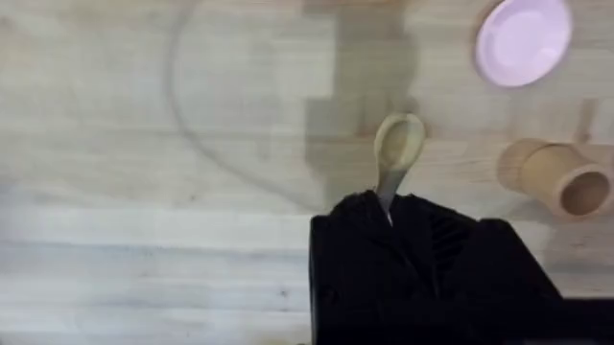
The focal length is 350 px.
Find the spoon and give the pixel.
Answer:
(397, 149)

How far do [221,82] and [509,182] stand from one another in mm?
319

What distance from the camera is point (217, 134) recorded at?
0.358 m

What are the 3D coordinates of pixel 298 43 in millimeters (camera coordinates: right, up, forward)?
(-5, 123, 325)

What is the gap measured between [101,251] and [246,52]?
11.41 inches

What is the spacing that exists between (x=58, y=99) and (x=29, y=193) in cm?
11.9

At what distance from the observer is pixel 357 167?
371 mm

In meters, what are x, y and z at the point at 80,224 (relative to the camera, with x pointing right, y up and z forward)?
(-0.257, -0.056, 0.400)

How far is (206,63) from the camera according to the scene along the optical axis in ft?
1.090

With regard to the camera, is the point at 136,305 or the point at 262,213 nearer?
the point at 262,213

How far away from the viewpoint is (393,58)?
1.080 ft

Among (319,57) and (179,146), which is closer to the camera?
(319,57)

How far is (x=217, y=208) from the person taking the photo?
1.281 ft

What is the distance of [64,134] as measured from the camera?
1.180 feet

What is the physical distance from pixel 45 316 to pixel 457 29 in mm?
584

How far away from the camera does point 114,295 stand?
43.7 cm

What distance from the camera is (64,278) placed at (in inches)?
16.83
